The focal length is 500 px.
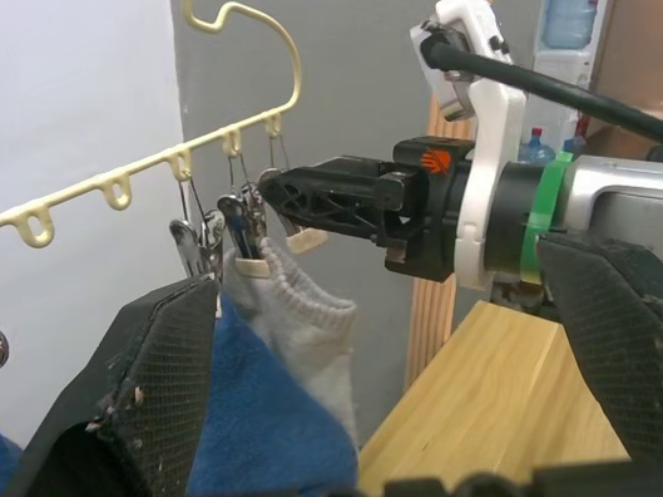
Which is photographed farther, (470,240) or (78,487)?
(470,240)

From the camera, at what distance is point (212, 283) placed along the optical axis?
0.107 m

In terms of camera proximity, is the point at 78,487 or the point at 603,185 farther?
the point at 603,185

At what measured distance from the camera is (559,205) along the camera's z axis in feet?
0.627

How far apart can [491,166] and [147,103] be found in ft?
2.366

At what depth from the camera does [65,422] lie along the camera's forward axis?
0.203 ft

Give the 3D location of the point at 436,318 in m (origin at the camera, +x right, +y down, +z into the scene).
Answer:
(0.125, 0.083, 0.594)

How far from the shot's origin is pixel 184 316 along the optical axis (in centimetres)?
8.9

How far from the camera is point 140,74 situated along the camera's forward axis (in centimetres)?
77.6

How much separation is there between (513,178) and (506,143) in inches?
0.55

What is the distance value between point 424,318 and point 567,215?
1.390ft

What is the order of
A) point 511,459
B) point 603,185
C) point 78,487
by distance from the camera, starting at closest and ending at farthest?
point 78,487 < point 603,185 < point 511,459

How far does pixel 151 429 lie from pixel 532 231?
161 mm

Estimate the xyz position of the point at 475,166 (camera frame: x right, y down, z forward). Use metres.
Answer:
(0.058, -0.033, 0.200)

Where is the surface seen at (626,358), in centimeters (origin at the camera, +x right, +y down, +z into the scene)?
(4.4, 1.7, 7.5)

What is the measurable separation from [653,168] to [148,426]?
196 millimetres

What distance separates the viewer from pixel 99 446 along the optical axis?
0.062m

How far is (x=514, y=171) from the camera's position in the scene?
0.199 m

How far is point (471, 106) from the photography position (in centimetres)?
20.2

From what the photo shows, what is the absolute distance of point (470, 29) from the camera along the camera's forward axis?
18.8cm

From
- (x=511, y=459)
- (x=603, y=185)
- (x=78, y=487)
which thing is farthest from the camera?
(x=511, y=459)

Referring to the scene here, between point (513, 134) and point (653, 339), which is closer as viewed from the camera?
point (653, 339)
